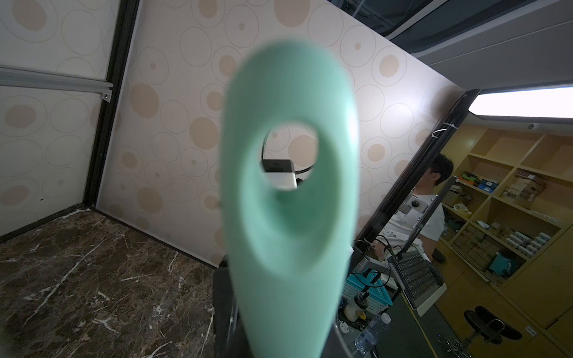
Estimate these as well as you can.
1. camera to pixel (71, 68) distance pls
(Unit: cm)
54.5
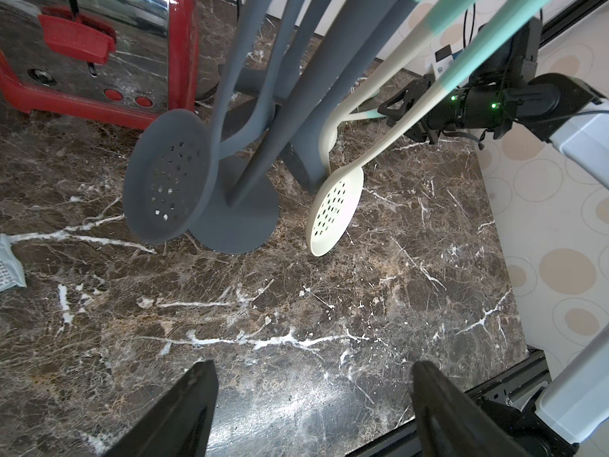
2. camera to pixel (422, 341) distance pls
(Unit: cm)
47.5
